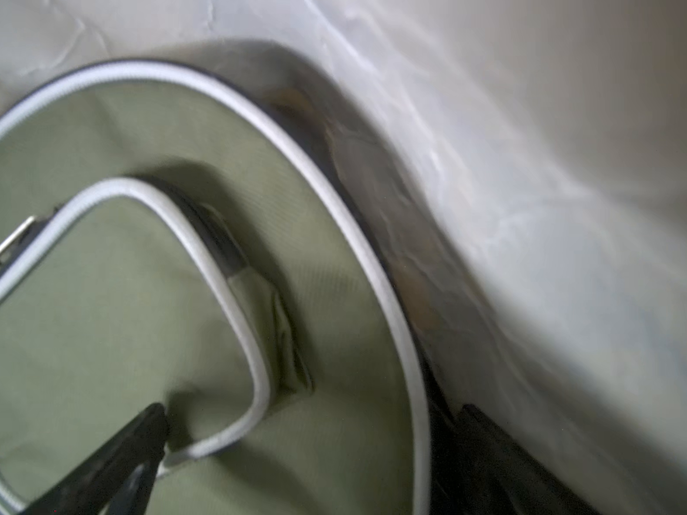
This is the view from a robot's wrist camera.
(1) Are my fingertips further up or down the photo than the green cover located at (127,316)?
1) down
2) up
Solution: 1)
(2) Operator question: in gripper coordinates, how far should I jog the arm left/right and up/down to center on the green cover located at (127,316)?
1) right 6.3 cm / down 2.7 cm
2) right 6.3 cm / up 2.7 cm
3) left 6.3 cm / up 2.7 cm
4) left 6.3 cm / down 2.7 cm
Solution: 3)
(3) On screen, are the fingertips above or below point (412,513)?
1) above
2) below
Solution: 1)
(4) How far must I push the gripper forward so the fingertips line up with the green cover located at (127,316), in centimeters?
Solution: 1.7 cm
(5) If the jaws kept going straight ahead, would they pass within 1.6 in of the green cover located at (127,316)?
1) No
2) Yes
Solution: 1)
